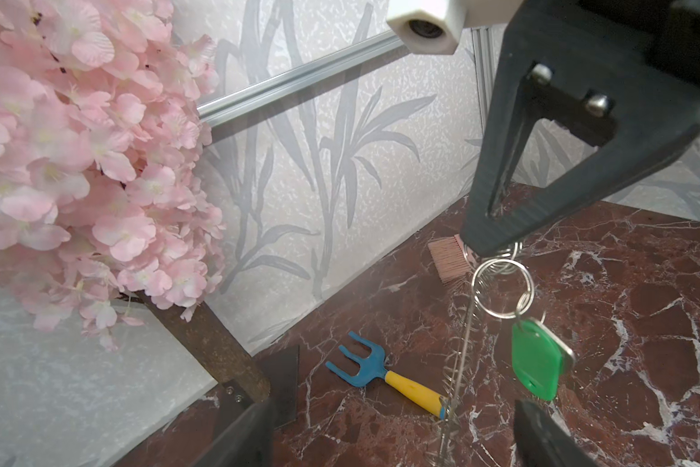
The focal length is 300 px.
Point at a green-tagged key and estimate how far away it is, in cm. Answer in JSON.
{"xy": [548, 359], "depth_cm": 13.0}
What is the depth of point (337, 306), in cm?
63.4
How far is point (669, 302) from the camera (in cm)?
43.8
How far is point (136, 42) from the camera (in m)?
0.262
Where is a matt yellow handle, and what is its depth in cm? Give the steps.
Position in the image: (425, 397)
Edge pixels: (386, 373), (441, 407)
Size in the image = √((441 - 386)² + (407 - 373)²) = 65 px
Physical size ≈ 9.2 cm
Distance = focal length · physical size / size in the image = 300 · 9.2 / 65 = 42.5 cm
